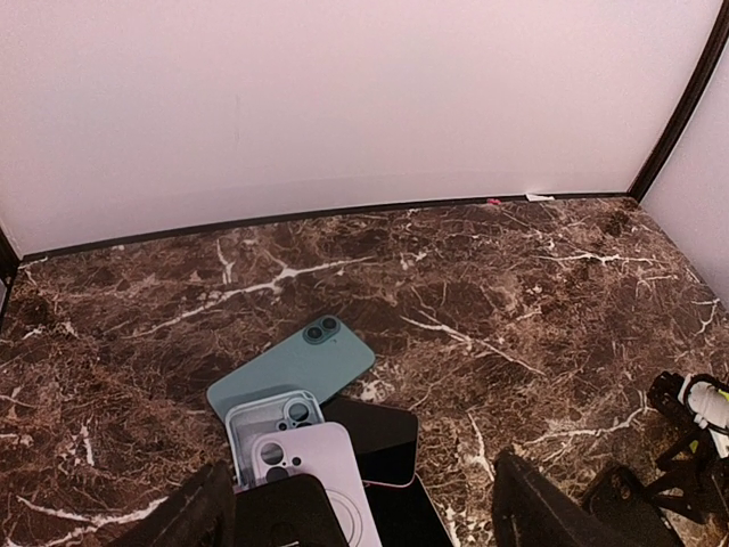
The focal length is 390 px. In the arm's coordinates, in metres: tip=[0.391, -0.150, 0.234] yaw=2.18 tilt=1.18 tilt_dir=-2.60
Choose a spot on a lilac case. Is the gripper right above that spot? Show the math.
Lilac case: at (309, 457)
Going straight down, the gripper lands at: (324, 537)
Offset right in the picture ≈ -0.012 m
Offset up in the picture ≈ 0.060 m
Picture right, in the arm's axes = (cos(yaw), sin(yaw)) = (cos(2.18), sin(2.18)) = (-0.572, 0.820)
Picture up, in the arm's axes = (-sin(yaw), cos(yaw)) = (-0.820, -0.572)
Move = offset right × picture right + offset up × picture up = -0.012 × (-0.572, 0.820) + 0.060 × (-0.820, -0.572) = (-0.042, -0.044) m
Goal = tip + move = (0.391, -0.150) + (-0.042, -0.044) = (0.349, -0.194) m
Distance to move = √((-0.042)² + (-0.044)²) = 0.061 m
Lined up (within 0.02 m)? 0.061 ≥ 0.02, so no
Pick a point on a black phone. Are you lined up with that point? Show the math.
Black phone: at (382, 438)
Going straight down, the gripper lands at: (324, 537)
Offset right in the picture ≈ 0.046 m
Offset up in the picture ≈ 0.086 m
Picture right, in the arm's axes = (cos(yaw), sin(yaw)) = (cos(2.18), sin(2.18)) = (-0.572, 0.820)
Picture up, in the arm's axes = (-sin(yaw), cos(yaw)) = (-0.820, -0.572)
Move = offset right × picture right + offset up × picture up = 0.046 × (-0.572, 0.820) + 0.086 × (-0.820, -0.572) = (-0.097, -0.011) m
Goal = tip + move = (0.391, -0.150) + (-0.097, -0.011) = (0.294, -0.161) m
Distance to move = √((-0.097)² + (-0.011)²) = 0.098 m
Lined up (within 0.02 m)? 0.098 ≥ 0.02, so no
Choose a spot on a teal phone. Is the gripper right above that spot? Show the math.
Teal phone: at (299, 362)
Going straight down, the gripper lands at: (324, 537)
Offset right in the picture ≈ -0.026 m
Offset up in the picture ≈ 0.152 m
Picture right, in the arm's axes = (cos(yaw), sin(yaw)) = (cos(2.18), sin(2.18)) = (-0.572, 0.820)
Picture up, in the arm's axes = (-sin(yaw), cos(yaw)) = (-0.820, -0.572)
Move = offset right × picture right + offset up × picture up = -0.026 × (-0.572, 0.820) + 0.152 × (-0.820, -0.572) = (-0.110, -0.108) m
Goal = tip + move = (0.391, -0.150) + (-0.110, -0.108) = (0.281, -0.258) m
Distance to move = √((-0.110)² + (-0.108)²) = 0.154 m
Lined up (within 0.02 m)? 0.154 ≥ 0.02, so no
